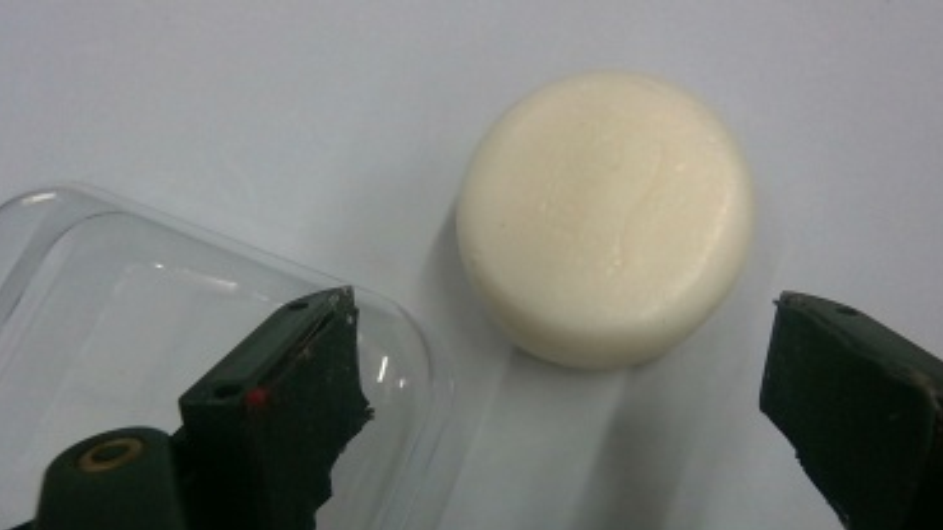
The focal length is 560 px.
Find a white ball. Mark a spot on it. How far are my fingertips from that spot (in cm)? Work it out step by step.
Where the fingertips would meet: at (559, 342), depth ≈ 11.4 cm
White ball: at (605, 210), depth ≈ 11.6 cm
Forward = object depth − fingertip depth = 11.6 − 11.4 = 0.2 cm
Right of the fingertips ≈ 1.0 cm
Down from the fingertips ≈ -2.8 cm
Distance = √(forward² + right² + down²) = √(0.2² + 1.0² + (-2.8)²) = 3.0 cm
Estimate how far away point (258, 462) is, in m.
0.066
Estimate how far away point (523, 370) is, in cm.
14.6
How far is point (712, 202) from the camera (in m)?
0.115
